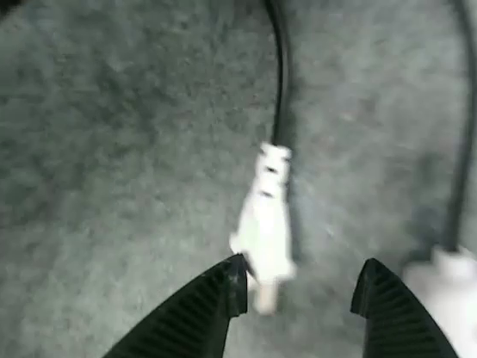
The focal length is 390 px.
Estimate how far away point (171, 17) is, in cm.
10.4
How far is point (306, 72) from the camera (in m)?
0.110
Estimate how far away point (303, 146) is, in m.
0.118
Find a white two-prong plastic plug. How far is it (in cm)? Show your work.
Position in the image: (261, 238)
Endpoints: (238, 229), (289, 227)
Size in the image = √((289 − 238)² + (229 − 227)²) = 51 px
Actual size ≈ 1.7 cm
Depth = focal length × actual size / size in the image = 390 × 1.7 / 51 = 13.0 cm
